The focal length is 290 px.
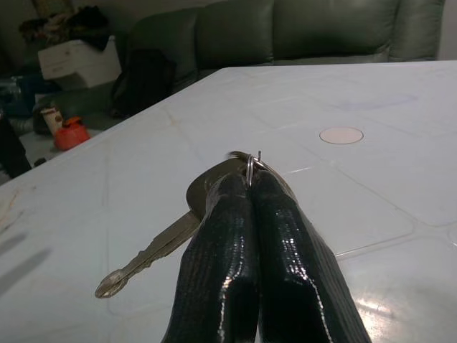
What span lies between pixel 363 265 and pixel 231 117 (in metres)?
0.324

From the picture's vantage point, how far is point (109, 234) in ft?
0.804

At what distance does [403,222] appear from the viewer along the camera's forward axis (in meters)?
0.205

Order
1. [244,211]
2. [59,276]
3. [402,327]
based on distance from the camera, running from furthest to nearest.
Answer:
[59,276] → [402,327] → [244,211]

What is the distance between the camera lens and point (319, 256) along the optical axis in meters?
0.061

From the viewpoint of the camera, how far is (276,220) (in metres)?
0.067

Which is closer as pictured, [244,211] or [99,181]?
[244,211]

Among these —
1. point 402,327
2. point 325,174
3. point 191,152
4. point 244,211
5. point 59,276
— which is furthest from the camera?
point 191,152

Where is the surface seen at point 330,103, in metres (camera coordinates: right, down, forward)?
(0.155, -0.104, 0.445)

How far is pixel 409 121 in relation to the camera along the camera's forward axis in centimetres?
34.5

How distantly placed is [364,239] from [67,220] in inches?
10.15

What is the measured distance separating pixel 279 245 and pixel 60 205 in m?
0.308

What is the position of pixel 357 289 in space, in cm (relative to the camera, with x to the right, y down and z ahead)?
(7.3, 6.7, 16.6)

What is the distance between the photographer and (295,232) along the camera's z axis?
0.064 meters

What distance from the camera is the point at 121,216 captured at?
26.7cm

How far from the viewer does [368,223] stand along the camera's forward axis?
0.210 meters

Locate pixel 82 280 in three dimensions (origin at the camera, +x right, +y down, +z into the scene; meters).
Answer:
(-0.103, 0.077, 0.204)

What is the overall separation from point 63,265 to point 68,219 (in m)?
0.067

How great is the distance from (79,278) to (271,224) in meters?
0.194

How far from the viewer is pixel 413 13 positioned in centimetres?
116.9

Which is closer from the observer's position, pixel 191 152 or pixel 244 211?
pixel 244 211

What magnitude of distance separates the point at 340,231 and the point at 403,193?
0.228 ft
